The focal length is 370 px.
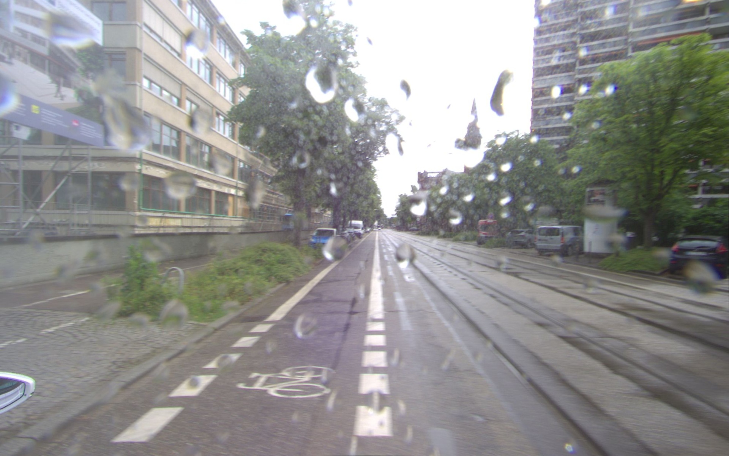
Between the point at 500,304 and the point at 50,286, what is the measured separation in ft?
30.0

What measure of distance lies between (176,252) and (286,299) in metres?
7.68

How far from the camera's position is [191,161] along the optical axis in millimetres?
34545

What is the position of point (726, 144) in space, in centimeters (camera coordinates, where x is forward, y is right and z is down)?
(1441, 1397, -336)

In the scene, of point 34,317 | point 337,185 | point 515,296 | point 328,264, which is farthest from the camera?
point 337,185

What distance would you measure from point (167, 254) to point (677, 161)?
71.3 feet

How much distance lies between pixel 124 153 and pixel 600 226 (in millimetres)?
30209

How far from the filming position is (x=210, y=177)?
36126 millimetres

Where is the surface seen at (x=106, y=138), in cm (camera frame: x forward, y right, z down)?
(1082, -749, -270)

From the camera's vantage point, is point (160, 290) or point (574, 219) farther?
point (574, 219)

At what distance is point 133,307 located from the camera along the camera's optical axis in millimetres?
6109

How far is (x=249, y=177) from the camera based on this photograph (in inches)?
1923

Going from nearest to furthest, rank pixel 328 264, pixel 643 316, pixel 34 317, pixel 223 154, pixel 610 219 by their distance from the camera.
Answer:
pixel 34 317 → pixel 643 316 → pixel 328 264 → pixel 610 219 → pixel 223 154

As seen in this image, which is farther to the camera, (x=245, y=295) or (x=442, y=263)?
(x=442, y=263)

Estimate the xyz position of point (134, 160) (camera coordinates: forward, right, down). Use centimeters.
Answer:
(2546, -1575, -490)

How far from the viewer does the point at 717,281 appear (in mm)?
12809

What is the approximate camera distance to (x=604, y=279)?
12.4m

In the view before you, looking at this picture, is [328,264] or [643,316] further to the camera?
[328,264]

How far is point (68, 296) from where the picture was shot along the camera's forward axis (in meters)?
6.95

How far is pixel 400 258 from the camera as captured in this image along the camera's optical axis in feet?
60.8

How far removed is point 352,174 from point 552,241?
14.8 meters

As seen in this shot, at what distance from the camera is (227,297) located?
7.43 meters

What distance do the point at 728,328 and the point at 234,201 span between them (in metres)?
42.7
